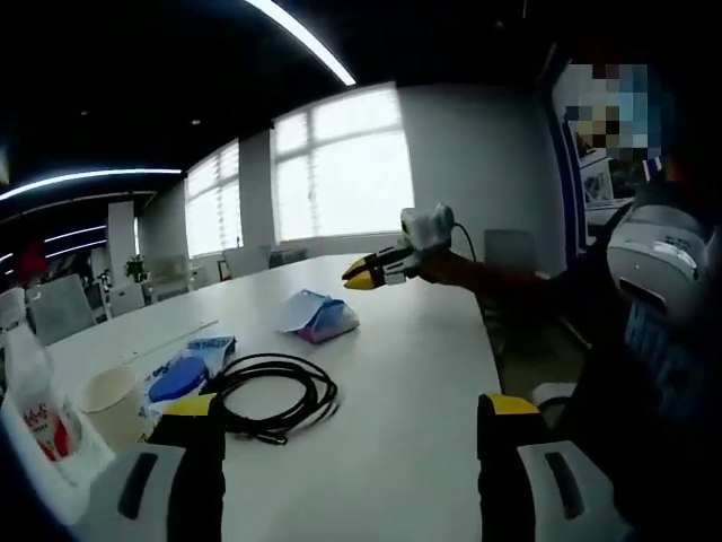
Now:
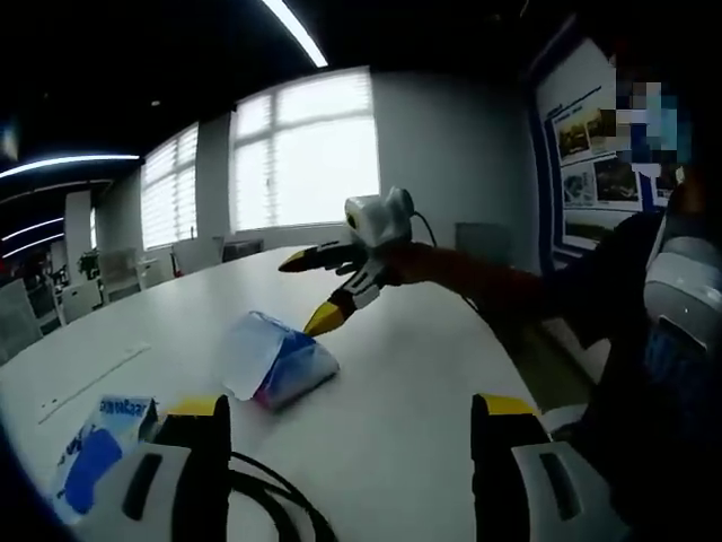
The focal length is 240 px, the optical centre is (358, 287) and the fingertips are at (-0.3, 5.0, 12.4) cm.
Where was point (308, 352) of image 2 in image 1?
[340, 308]
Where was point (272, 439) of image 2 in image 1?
[312, 356]
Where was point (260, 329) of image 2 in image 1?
[308, 299]
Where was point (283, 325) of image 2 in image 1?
[325, 296]
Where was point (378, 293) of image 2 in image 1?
[405, 279]
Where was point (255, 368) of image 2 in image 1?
[307, 315]
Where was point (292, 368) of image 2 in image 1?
[329, 318]
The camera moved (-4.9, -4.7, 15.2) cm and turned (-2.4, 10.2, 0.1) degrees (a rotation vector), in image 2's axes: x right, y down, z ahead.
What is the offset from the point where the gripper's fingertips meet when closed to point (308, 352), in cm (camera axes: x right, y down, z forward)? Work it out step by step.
Same point in image 1: (340, 308)
Lens distortion: small
Corrected for the turn = (340, 308) rotated by (2.4, -10.2, -0.1) degrees = (296, 298)
Shift in y = 298 - 352 = -54 px
Pixels from centre = 298 - 287 = 11 px
Depth = (focal length × move down - pixels from centre × move ahead) / shift = (240 × (-4.7) - 11 × 15.2) / (-54) = (-1128 - 167.2) / (-54) = -1295.2 / (-54) = 24.0 cm
Right of the camera ≈ -5.2 cm
Down from the camera ≈ 6.8 cm
Offset = (right, down, depth) - fingertips = (-5.2, 6.8, 24.0) - (-0.3, 5.0, 12.4) = (-4.9, 1.8, 11.6) cm
Would the fingertips close on that exact spot? no
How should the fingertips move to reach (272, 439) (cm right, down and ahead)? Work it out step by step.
Same point in image 1: (312, 356)
Lens distortion: too large to triangulate
Depth by eye ≈ 16.6 cm
Right of the camera ≈ -7.4 cm
Down from the camera ≈ 13.1 cm
Offset = (right, down, depth) - fingertips = (-7.4, 13.1, 16.6) - (-0.3, 5.0, 12.4) = (-7.1, 8.1, 4.2) cm
Would the fingertips close on that exact spot? no
